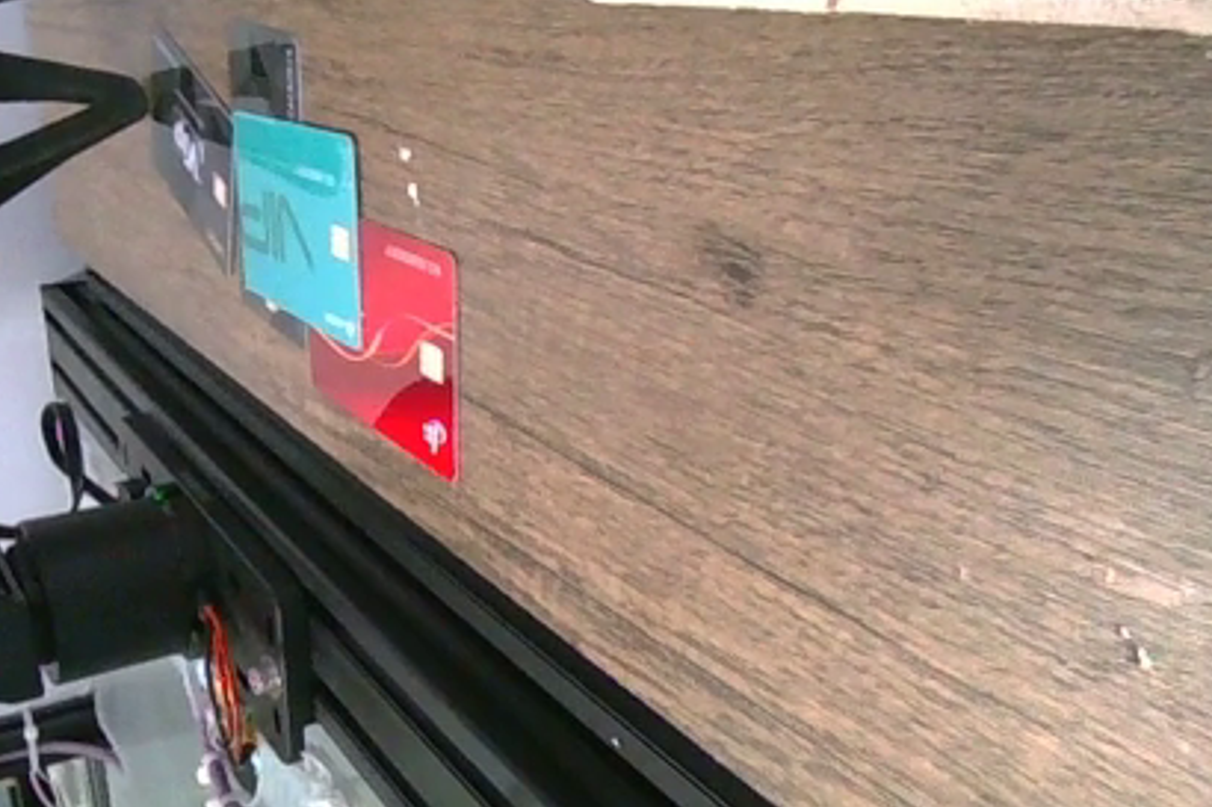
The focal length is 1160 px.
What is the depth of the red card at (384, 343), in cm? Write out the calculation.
Real size ≈ 5.3 cm
Endpoints: (384, 226), (384, 436)
Apparent size = 436 - 226 = 210 px
Depth = focal length · real size / apparent size = 1160 · 5.3 / 210 = 29.3 cm
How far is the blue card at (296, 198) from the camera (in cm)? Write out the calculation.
Real size ≈ 5.5 cm
Endpoints: (295, 121), (299, 319)
Apparent size = √((299 - 295)² + (319 - 121)²) = 198 px
Depth = focal length · real size / apparent size = 1160 · 5.5 / 198 = 32.2 cm
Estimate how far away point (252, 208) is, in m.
0.349
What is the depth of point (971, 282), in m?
0.142
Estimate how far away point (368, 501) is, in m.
0.335
